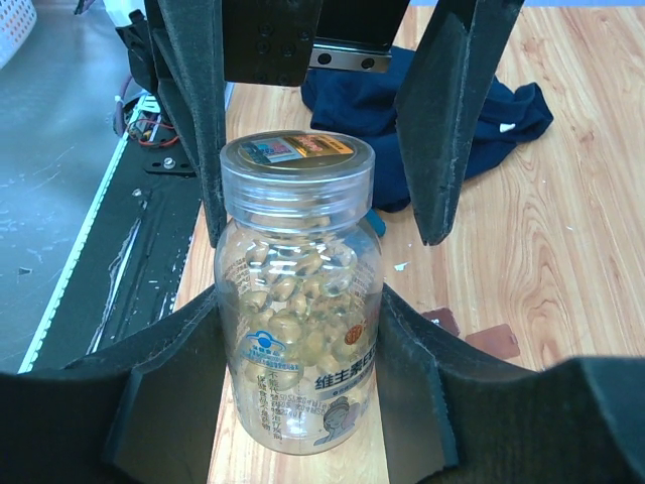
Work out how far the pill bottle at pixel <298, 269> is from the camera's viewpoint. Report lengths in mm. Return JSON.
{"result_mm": 97}
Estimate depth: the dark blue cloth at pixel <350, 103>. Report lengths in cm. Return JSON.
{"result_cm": 45.5}
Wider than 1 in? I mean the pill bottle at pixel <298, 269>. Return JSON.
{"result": true}
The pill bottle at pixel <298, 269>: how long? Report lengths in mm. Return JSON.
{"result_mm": 96}
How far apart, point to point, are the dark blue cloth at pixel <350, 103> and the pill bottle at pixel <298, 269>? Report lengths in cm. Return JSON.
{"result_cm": 39.6}
